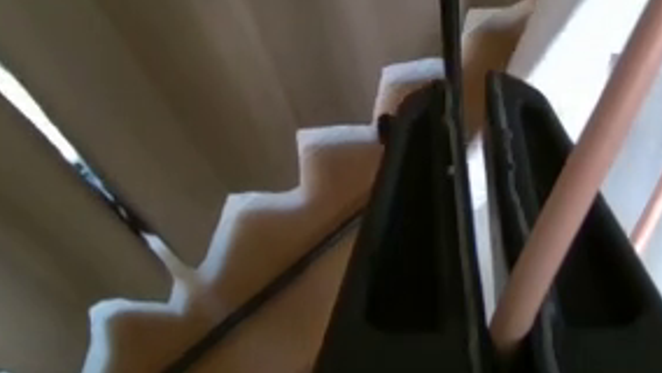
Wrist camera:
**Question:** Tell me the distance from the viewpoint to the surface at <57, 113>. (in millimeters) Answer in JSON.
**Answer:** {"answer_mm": 815}

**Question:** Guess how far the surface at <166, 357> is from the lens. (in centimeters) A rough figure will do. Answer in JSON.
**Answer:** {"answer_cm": 121}

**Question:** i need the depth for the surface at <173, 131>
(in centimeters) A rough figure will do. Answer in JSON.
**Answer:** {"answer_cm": 106}

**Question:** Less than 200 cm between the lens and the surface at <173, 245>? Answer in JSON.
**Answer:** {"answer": true}

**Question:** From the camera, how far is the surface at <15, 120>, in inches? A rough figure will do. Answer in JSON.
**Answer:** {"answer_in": 32}

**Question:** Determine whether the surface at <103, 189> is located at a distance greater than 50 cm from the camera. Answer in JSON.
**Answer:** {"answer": true}

